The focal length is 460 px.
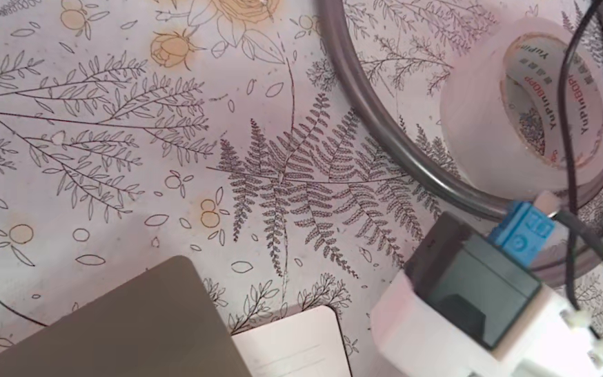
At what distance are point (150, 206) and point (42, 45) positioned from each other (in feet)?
0.28

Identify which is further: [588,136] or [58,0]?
[588,136]

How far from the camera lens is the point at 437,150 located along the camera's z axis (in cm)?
28.3

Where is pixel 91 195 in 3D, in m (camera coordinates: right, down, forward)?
(-0.094, 0.004, 0.220)

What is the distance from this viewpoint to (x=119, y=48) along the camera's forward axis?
237mm

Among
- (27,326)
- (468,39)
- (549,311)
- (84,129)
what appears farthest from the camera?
(468,39)

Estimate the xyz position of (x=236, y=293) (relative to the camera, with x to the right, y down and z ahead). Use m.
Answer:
(-0.031, 0.048, 0.229)

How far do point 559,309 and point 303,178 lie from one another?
0.505ft

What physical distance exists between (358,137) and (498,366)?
0.17 meters

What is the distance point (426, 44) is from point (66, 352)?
0.25 m

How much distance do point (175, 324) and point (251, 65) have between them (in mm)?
131

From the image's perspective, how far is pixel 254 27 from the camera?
10.31 inches

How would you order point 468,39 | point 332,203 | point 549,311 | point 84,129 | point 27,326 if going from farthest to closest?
point 468,39 > point 332,203 > point 84,129 > point 27,326 > point 549,311

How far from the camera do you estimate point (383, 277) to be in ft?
0.83

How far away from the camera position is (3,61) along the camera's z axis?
0.725 feet

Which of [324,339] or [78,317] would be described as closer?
[78,317]

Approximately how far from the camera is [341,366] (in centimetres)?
23.5

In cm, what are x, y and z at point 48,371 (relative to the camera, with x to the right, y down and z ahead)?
(-10.0, 6.9, 19.3)

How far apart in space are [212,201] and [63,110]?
0.08m

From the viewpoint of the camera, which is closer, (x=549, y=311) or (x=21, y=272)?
(x=549, y=311)

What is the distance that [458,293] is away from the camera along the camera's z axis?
0.399 ft

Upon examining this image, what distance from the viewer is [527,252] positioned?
12.9 centimetres

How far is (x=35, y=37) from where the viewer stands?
22.7 cm
